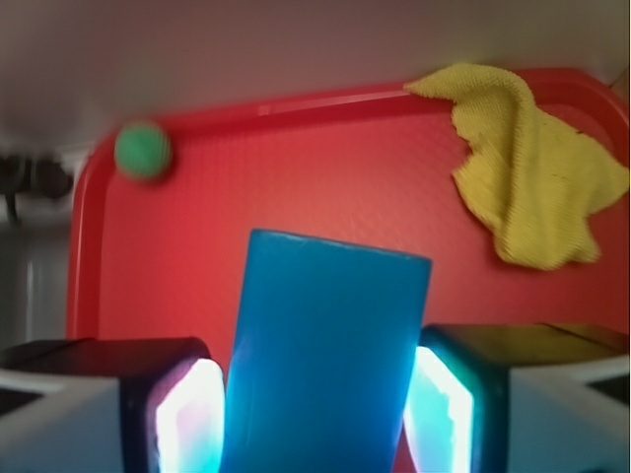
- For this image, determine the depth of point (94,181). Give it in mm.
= 250
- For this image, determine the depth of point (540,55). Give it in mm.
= 188
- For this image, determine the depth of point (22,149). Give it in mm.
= 276
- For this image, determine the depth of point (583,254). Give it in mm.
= 180
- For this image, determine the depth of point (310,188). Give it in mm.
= 229
